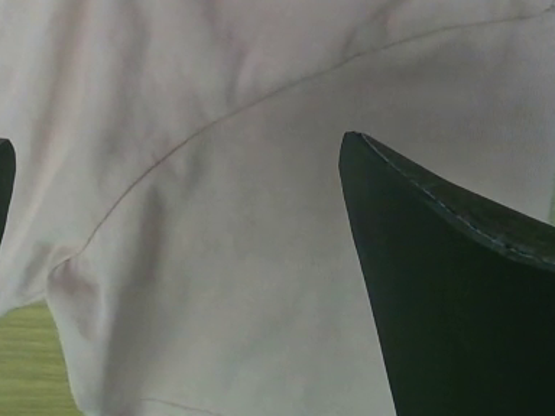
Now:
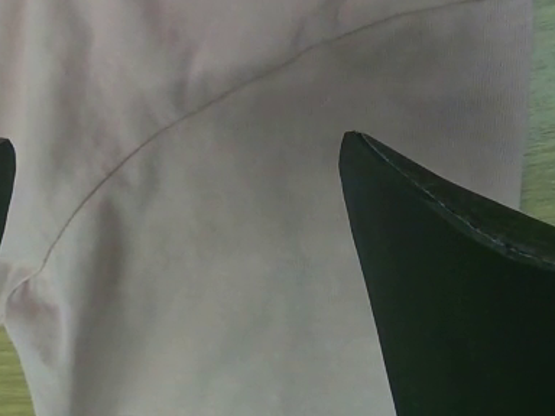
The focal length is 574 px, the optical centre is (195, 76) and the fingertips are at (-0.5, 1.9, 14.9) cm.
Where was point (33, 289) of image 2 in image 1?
[75, 267]
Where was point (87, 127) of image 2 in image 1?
[140, 117]
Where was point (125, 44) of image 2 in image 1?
[182, 41]
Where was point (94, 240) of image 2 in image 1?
[139, 223]
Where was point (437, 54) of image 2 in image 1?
[478, 67]
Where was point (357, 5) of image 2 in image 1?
[406, 17]
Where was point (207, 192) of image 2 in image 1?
[249, 186]
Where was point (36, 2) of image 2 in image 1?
out of view
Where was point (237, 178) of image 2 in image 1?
[279, 173]
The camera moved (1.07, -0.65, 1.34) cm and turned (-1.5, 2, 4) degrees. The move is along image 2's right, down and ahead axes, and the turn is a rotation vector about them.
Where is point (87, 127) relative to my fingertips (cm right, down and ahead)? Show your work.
Same point in image 1: (140, 117)
Lens distortion: small
With the camera's turn undone = (140, 117) rotated by (1.5, -2, -4) degrees = (122, 107)
Disparity in x = 122 - 87 = 35 px
Pixels from centre = 122 - 195 = -73 px
Depth = (focal length × move right - pixels from centre × move ahead) / disparity = (574 × 1.07 - (-73) × 1.34) / 35 = (614.18 - (-97.82)) / 35 = 712 / 35 = 20.3 cm
Right of the camera = (x - centre x) × depth / focal length = (87 - 195) × 20.3 / 574 = -3.8 cm
Down from the camera = (y - centre y) × depth / focal length = (127 - 76) × 20.3 / 574 = 1.8 cm
Offset = (right, down, depth) - fingertips = (-3.8, 1.8, 20.3) - (-0.5, 1.9, 14.9) = (-3.3, -0.1, 5.4) cm
Between the fingers? no
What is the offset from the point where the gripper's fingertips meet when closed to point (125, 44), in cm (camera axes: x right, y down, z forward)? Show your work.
Same point in image 1: (182, 41)
Lens distortion: small
With the camera's turn undone = (182, 41) rotated by (1.5, -2, -4) degrees = (159, 28)
Disparity in x = 159 - 125 = 34 px
Pixels from centre = 159 - 195 = -36 px
Depth = (focal length × move right - pixels from centre × move ahead) / disparity = (574 × 1.07 - (-36) × 1.34) / 34 = (614.18 - (-48.24)) / 34 = 662.42 / 34 = 19.5 cm
Right of the camera = (x - centre x) × depth / focal length = (125 - 195) × 19.5 / 574 = -2.4 cm
Down from the camera = (y - centre y) × depth / focal length = (44 - 76) × 19.5 / 574 = -1.1 cm
Offset = (right, down, depth) - fingertips = (-2.4, -1.1, 19.5) - (-0.5, 1.9, 14.9) = (-1.9, -3.0, 4.6) cm
Between the fingers? no
